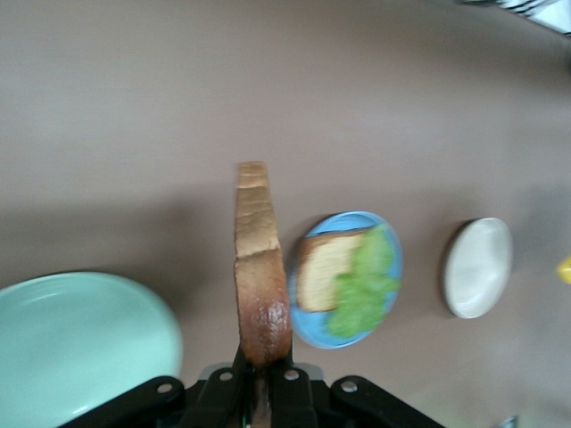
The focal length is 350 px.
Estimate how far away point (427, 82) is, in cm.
54.7
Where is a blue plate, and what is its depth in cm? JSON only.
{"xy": [310, 325], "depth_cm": 48.6}
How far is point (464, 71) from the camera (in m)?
0.589
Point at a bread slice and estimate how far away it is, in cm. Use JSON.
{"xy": [326, 253], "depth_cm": 44.3}
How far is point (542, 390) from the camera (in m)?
0.969
